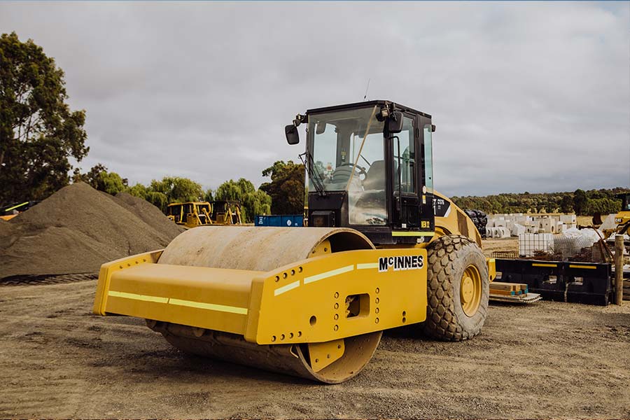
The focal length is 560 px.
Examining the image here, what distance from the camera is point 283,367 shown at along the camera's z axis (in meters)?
4.66

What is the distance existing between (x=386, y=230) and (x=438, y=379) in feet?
5.62

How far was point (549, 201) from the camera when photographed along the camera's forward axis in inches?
2630

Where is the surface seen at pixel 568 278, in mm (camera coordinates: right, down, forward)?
(4394, 1185, 9648)

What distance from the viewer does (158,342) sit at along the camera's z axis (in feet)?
21.2

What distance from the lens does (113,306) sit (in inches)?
195

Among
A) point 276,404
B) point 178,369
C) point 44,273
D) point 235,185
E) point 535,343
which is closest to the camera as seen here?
point 276,404

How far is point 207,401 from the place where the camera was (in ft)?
14.4

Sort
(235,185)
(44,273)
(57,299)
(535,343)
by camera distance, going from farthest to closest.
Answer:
(235,185) → (44,273) → (57,299) → (535,343)

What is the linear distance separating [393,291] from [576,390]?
1.76 meters

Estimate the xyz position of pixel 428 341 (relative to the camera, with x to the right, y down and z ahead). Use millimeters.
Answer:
(1322, 1533, 6457)

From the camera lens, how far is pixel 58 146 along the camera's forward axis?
96.8 feet

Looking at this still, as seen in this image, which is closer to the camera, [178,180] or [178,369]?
[178,369]

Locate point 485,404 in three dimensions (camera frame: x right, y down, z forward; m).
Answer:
(1.35, 1.54, 4.41)

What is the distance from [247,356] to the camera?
4.79 metres

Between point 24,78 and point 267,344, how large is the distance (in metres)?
30.0

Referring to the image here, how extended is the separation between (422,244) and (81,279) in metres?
10.2

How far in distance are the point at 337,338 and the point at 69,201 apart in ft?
51.5

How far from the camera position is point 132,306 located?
4.81 meters

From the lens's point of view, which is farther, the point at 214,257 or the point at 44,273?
the point at 44,273

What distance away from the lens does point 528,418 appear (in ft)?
13.5

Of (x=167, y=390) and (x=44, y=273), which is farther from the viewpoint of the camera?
(x=44, y=273)

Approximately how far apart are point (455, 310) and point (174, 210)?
24062 mm
